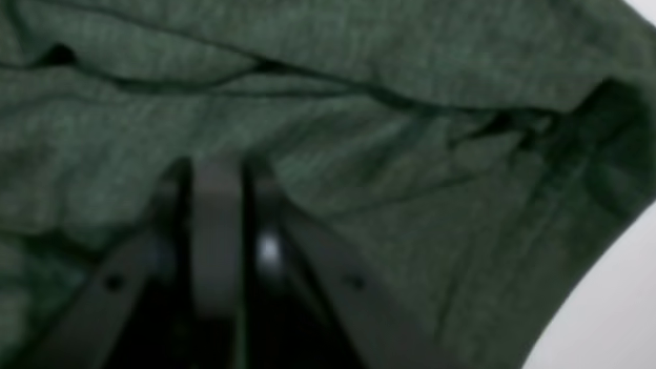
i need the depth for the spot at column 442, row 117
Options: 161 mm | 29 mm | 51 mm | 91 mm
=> 161 mm
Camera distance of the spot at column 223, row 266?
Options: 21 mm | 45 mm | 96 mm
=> 96 mm
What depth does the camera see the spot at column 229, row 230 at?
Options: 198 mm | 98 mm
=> 98 mm
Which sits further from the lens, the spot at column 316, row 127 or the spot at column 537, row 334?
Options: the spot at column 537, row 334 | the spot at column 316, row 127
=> the spot at column 537, row 334
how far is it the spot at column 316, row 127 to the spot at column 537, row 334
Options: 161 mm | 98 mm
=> 98 mm
